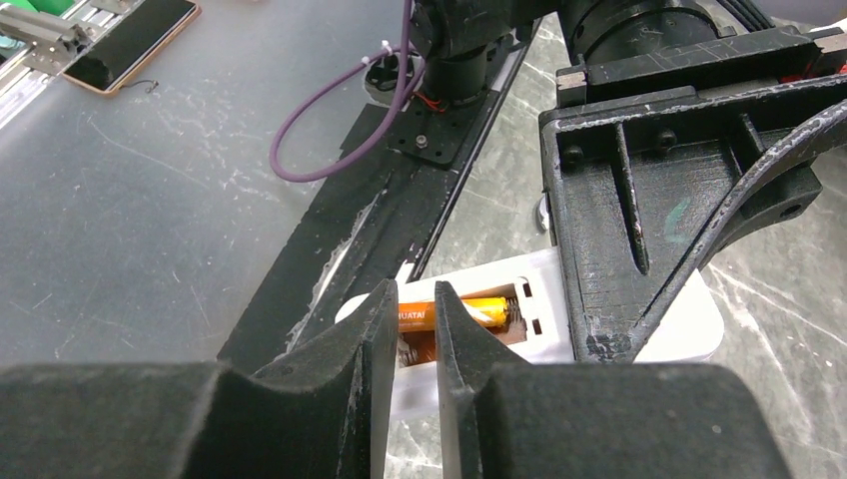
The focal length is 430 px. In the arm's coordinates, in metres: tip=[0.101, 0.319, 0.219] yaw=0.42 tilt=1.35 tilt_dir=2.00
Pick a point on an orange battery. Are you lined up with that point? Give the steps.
Orange battery: pixel (486, 308)
Where the gripper would land if lowered vertically: (416, 299)
Offset right in the image ≈ 0.025 m
Offset up in the image ≈ -0.005 m
Image right, in the arm's axes = (cos(yaw), sin(yaw)) = (cos(0.42), sin(0.42)) = (0.913, 0.408)
Image up, in the arm's axes = (-sin(yaw), cos(yaw)) = (-0.408, 0.913)
Move = offset right * image right + offset up * image up = 0.025 * (0.913, 0.408) + (-0.005) * (-0.408, 0.913) = (0.025, 0.006) m
Goal = tip + move = (0.101, 0.319) + (0.025, 0.006) = (0.126, 0.325) m
Length of the move = sqrt(0.025^2 + 0.006^2) = 0.026 m
Lined up (within 0.02 m)? 0.026 >= 0.02, so no
